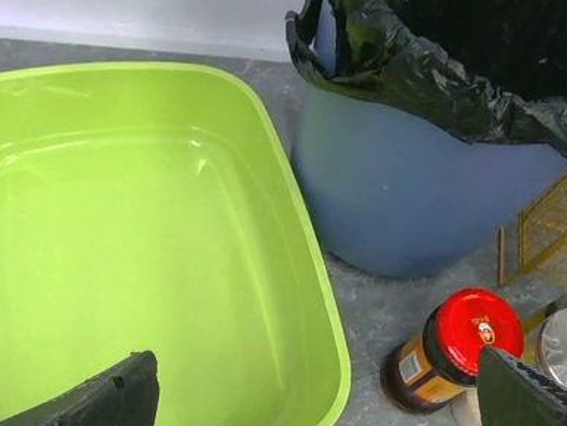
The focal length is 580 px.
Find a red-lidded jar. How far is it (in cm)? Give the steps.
Position in the image: (430, 367)
Edge pixels: (427, 318), (472, 386)
Size in the image = √((472 − 427)² + (386 − 318)²) = 82 px
Actual size ≈ 5.7 cm
Distance from the camera = focal length × actual size ÷ size in the image = 580 × 5.7 ÷ 82 = 40.3 cm
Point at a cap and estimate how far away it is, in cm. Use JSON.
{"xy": [473, 319], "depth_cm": 41.0}
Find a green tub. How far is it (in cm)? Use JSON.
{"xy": [106, 210], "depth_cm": 52.0}
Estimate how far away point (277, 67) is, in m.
0.65
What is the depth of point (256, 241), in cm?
53.6
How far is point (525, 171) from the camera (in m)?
0.38
